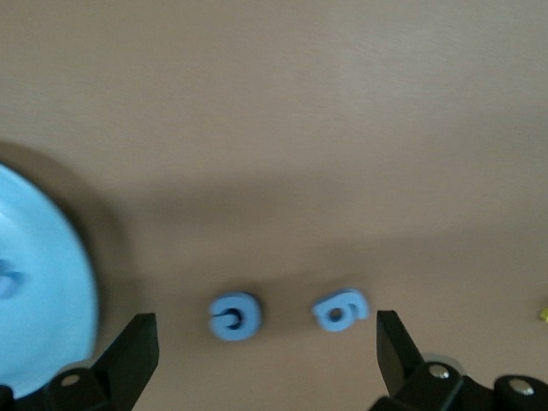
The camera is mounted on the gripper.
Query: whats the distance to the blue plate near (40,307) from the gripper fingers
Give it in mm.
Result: About 173 mm.
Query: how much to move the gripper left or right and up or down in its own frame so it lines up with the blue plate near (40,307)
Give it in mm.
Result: 153 mm left and 30 mm down.
